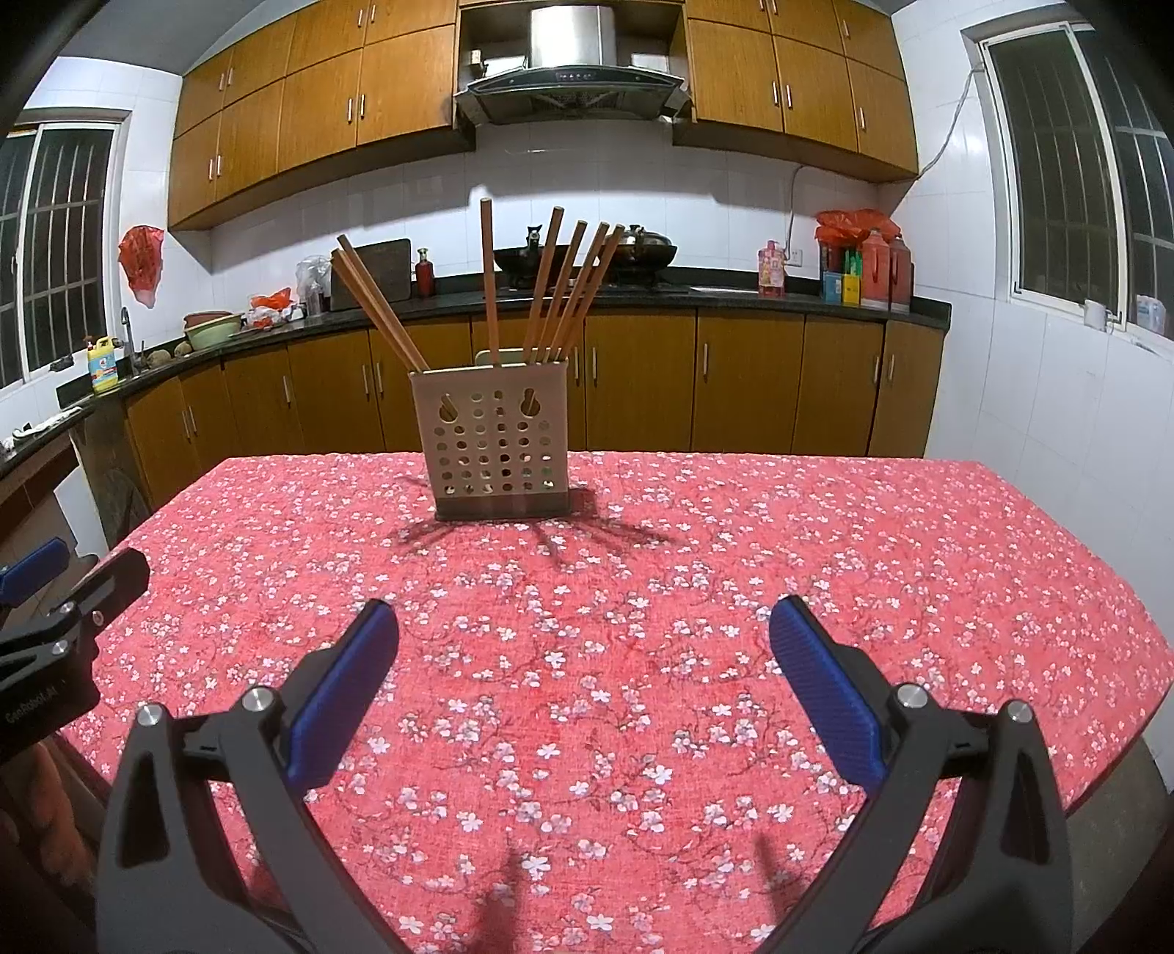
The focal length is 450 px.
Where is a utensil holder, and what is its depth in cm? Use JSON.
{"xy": [491, 425], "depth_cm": 37.4}
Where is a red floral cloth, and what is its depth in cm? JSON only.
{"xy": [585, 746], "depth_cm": 20.4}
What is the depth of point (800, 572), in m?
0.33
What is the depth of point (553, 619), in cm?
29.4
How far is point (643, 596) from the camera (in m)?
0.31
